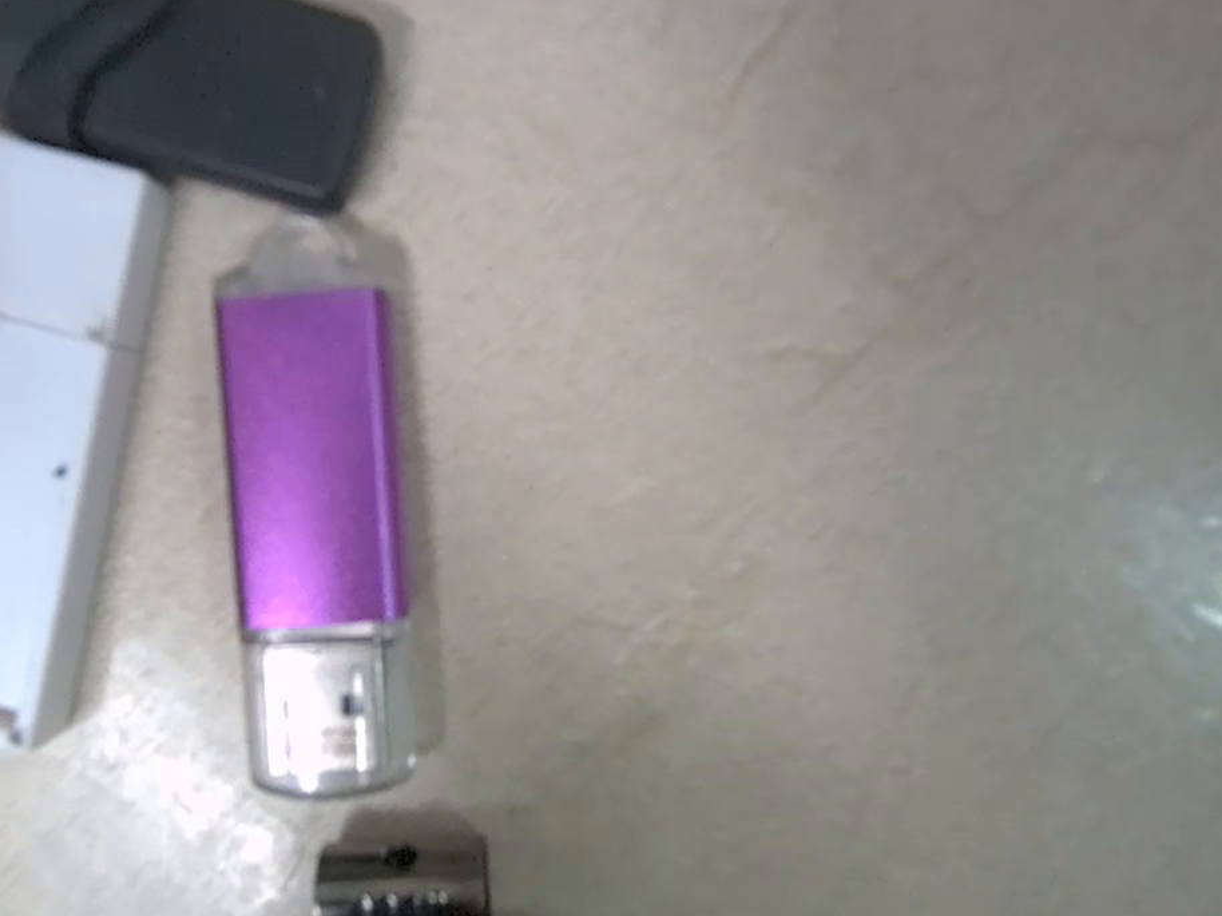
Input: Does the purple drive surpass 3.8 cm in width? (yes/no)
Output: No.
Input: What's the depth of the purple drive in this frame in cm? No need to be exact.
Output: 9 cm.
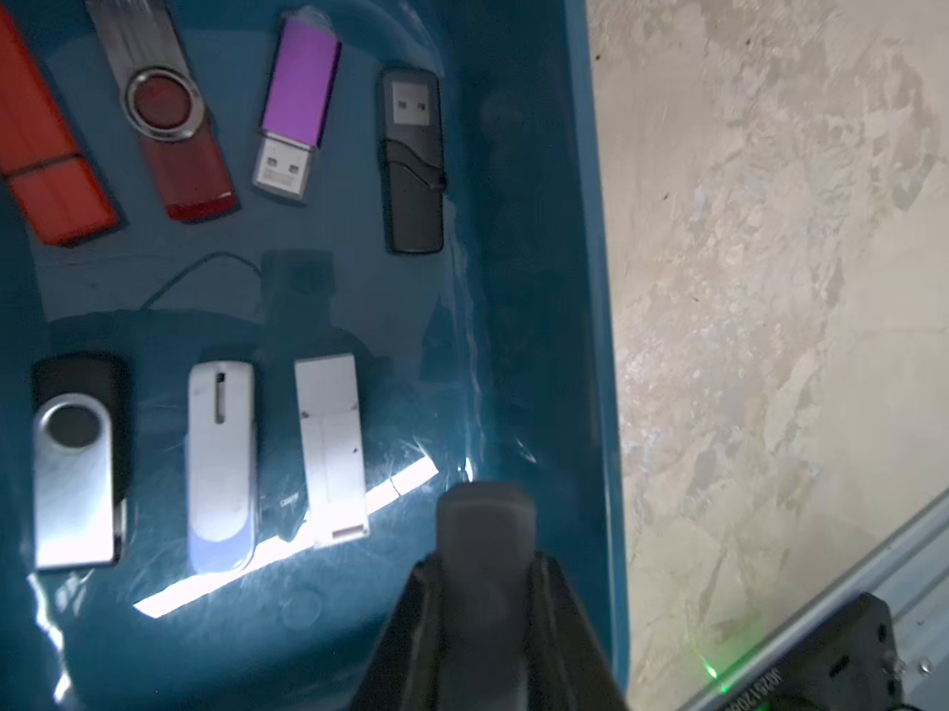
Input: What's the depth of the white rectangular usb flash drive at (219, 447) in this frame in cm? No need to be exact.
Output: 13 cm.
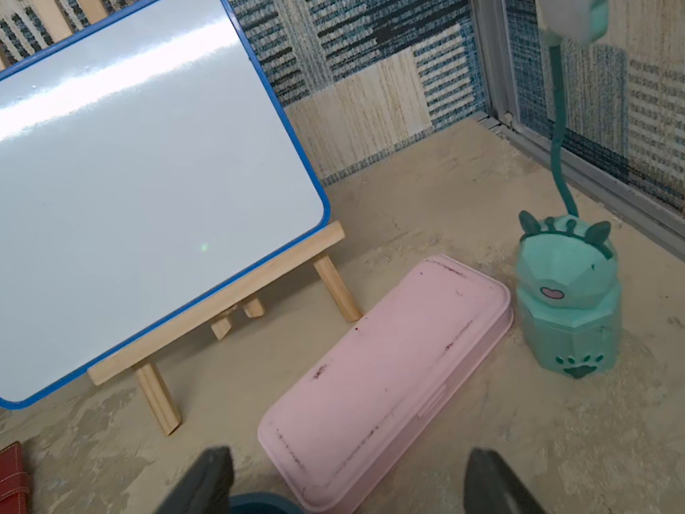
Input: What's the depth of the pink case in this frame in cm? No need to be exact.
Output: 31 cm.
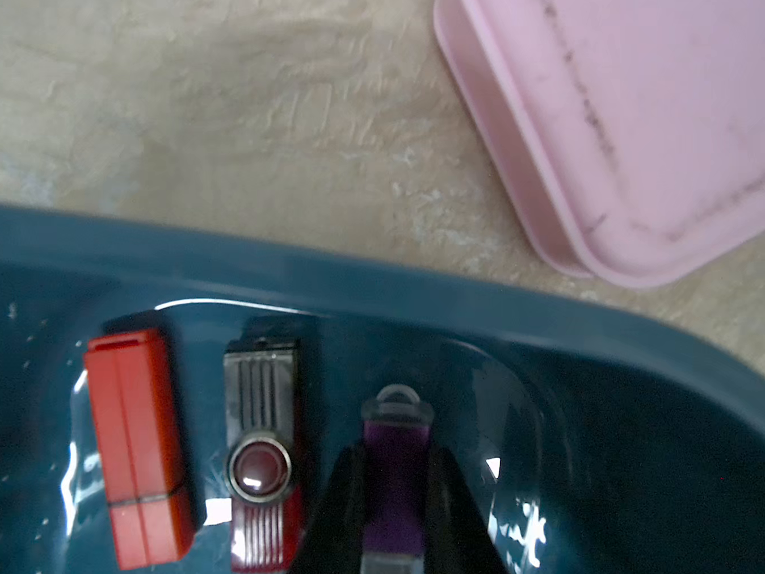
Input: What's the depth of the red flash drive at (150, 507) in this frame in cm? No need to be exact.
Output: 10 cm.
